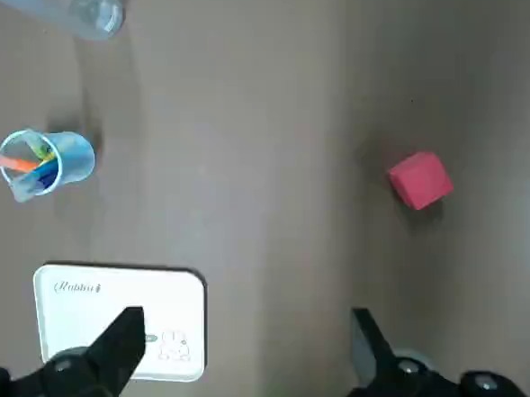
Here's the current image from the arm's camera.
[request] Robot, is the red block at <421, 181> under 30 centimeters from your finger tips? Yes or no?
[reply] no
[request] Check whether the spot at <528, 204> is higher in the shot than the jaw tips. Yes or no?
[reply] yes
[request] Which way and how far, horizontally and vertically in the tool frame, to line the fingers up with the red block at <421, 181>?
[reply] 22.3 centimeters right and 3.4 centimeters up
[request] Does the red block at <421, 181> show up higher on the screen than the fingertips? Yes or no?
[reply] yes
